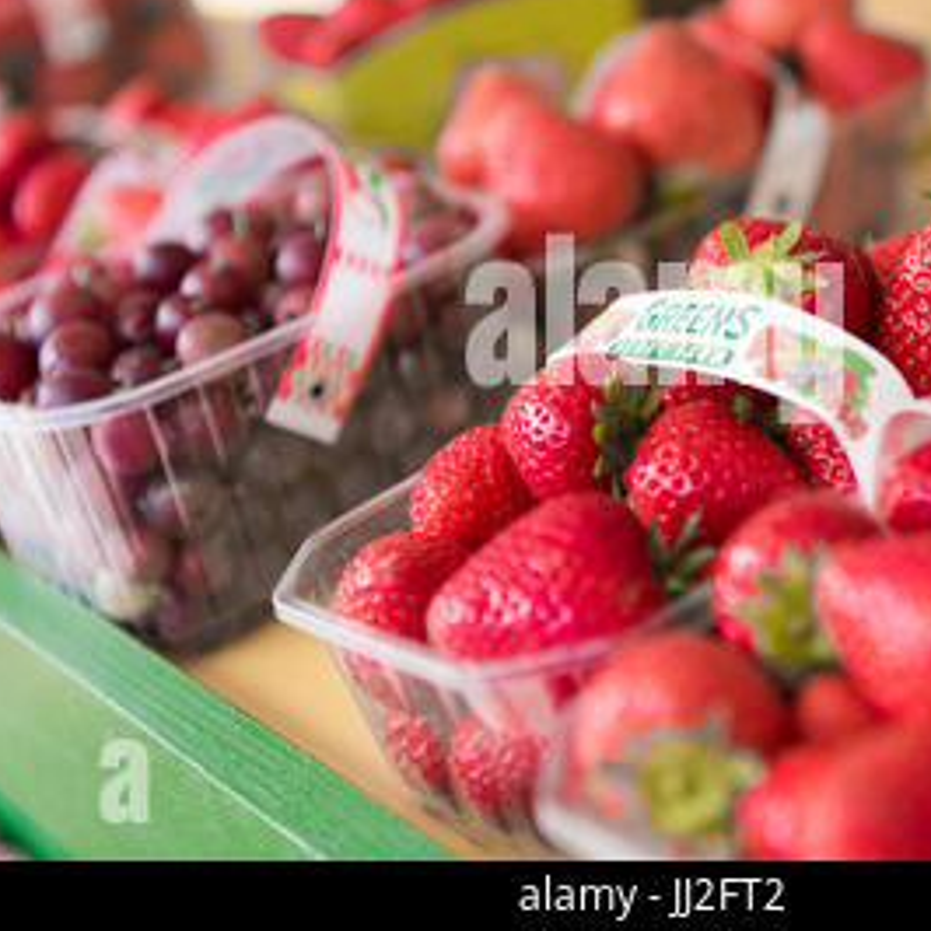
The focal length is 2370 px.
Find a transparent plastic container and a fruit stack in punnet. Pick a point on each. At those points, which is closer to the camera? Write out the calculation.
Transparent plastic container: pixel (215, 460), depth ≈ 54.6 cm
Fruit stack in punnet: pixel (708, 470), depth ≈ 43.0 cm
Compare the depths: 43.0 < 54.6
Answer: fruit stack in punnet
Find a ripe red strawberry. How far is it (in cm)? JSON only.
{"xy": [908, 803], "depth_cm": 35.1}
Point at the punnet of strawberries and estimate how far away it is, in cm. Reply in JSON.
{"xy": [677, 96], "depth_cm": 65.0}
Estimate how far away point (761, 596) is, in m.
0.388
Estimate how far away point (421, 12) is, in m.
0.782
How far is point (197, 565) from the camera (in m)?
0.542
